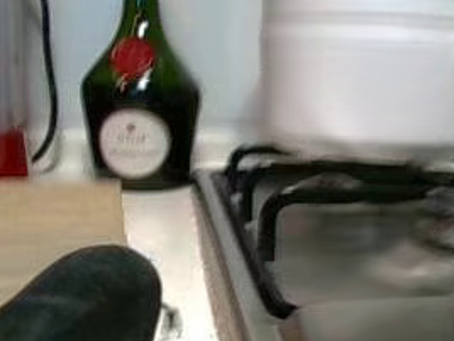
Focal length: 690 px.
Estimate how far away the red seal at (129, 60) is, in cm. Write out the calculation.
Actual size ≈ 3.4 cm
Opposite edges: (110, 60), (153, 60)
Apparent size = 153 − 110 = 43 px
Distance from the camera = focal length × actual size / apparent size = 690 × 3.4 / 43 = 54.6 cm
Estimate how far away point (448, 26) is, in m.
0.458
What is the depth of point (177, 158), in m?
0.584
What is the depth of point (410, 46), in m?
0.458
